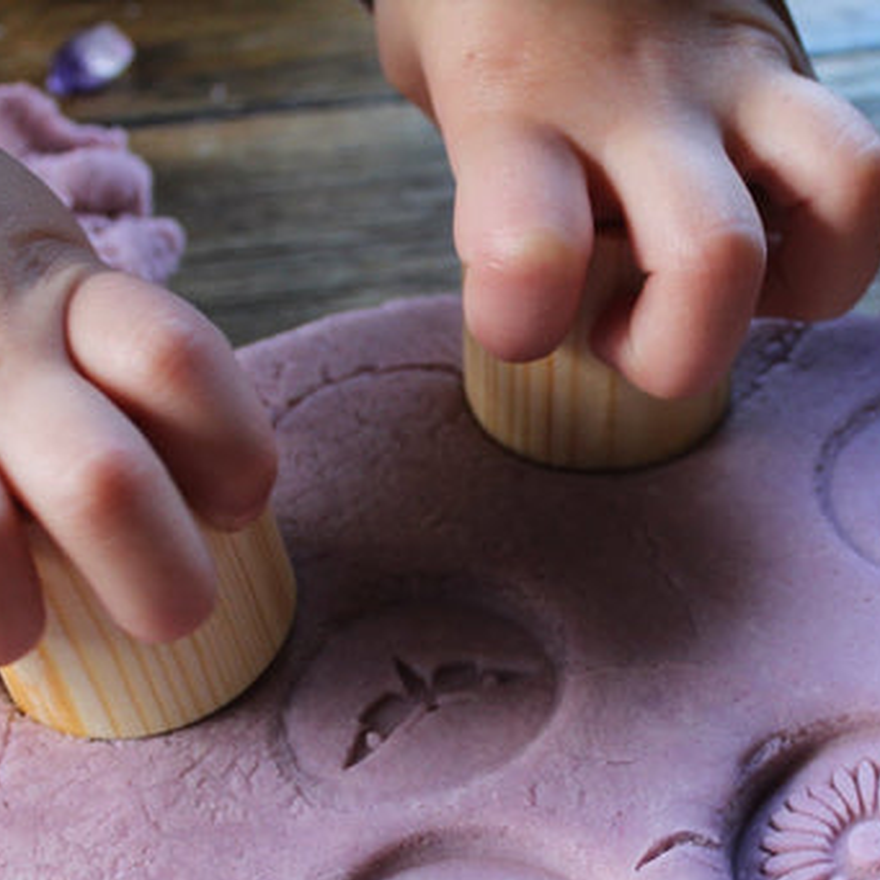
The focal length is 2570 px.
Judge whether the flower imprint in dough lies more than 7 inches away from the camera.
Yes
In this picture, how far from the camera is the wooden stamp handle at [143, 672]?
13.2 inches
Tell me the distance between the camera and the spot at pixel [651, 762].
13.4 inches
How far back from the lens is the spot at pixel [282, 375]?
15.1 inches
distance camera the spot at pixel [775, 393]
15.1 inches
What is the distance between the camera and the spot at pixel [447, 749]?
13.6 inches
